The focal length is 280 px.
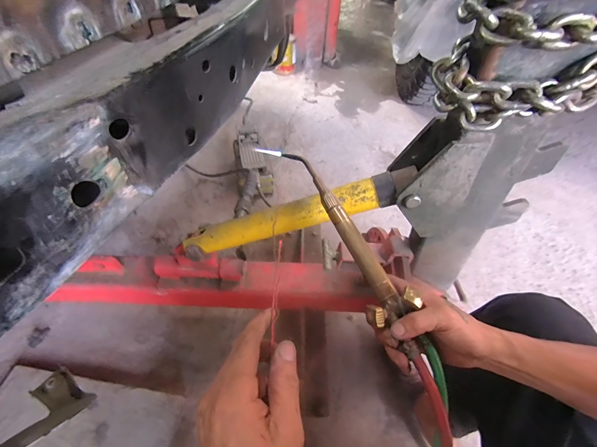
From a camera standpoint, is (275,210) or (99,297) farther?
(99,297)

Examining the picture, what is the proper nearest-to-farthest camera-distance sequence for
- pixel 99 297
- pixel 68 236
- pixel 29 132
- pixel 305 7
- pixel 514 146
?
1. pixel 29 132
2. pixel 68 236
3. pixel 514 146
4. pixel 99 297
5. pixel 305 7

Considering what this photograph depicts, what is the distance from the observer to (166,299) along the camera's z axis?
67.4cm

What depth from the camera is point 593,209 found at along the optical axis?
1.181 meters

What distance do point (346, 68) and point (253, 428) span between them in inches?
86.55

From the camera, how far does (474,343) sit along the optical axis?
303 mm

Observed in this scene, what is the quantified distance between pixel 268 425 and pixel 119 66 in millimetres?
324

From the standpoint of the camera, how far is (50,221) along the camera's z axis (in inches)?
8.34

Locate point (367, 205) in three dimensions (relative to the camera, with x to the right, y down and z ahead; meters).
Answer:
(0.118, -0.031, 0.477)

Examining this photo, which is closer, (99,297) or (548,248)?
(99,297)

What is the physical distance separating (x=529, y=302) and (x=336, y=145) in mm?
1135

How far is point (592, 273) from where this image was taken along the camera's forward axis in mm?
990

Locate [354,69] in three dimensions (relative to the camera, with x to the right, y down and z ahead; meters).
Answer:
(0.393, -1.091, 1.963)

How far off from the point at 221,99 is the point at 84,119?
173 mm

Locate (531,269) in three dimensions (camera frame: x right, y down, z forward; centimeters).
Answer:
(82.9, 16.3, 99.2)

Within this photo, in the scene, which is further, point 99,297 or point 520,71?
point 99,297

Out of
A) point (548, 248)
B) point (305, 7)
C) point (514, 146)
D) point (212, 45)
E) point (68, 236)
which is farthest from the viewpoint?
point (305, 7)

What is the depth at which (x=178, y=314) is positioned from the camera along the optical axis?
2.689 feet

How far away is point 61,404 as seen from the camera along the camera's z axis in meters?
0.315

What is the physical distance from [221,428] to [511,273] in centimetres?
113.6

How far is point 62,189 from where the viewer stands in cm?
21.7

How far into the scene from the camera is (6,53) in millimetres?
178

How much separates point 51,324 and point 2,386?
0.158 meters
